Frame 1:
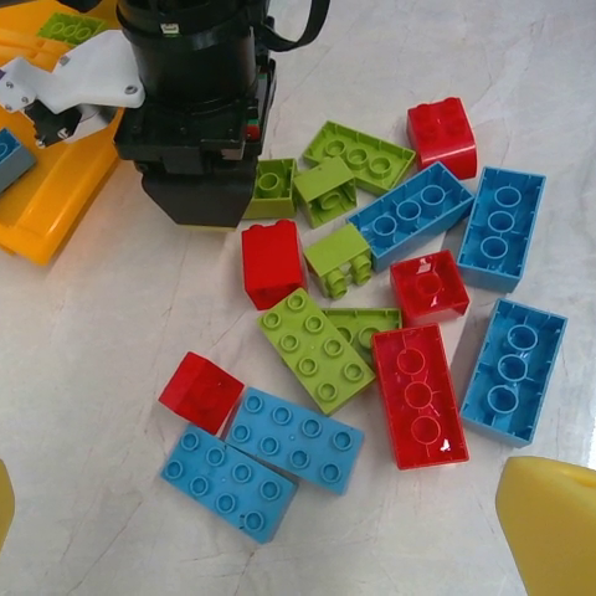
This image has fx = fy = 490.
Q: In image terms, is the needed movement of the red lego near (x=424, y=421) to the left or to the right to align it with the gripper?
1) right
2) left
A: 2
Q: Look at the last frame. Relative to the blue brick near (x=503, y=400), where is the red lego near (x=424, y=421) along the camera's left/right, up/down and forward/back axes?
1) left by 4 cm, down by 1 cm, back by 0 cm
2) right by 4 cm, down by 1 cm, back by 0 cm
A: 1
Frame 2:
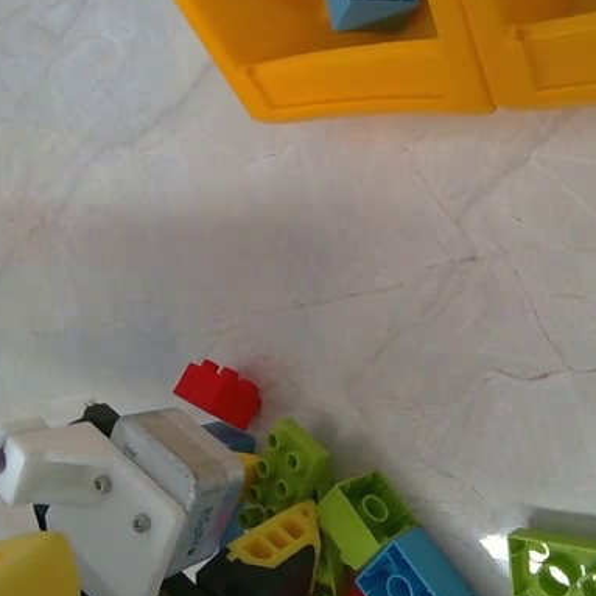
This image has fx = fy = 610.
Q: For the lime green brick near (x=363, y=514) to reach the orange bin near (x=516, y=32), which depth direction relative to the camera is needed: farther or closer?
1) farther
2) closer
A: 2
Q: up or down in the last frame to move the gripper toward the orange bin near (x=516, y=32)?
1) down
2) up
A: 2
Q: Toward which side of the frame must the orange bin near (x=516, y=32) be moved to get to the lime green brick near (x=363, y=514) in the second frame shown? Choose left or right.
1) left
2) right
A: 1
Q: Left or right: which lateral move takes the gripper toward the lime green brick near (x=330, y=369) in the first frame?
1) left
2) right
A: 2
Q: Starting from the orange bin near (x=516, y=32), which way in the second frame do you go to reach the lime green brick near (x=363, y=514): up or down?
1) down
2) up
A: 1
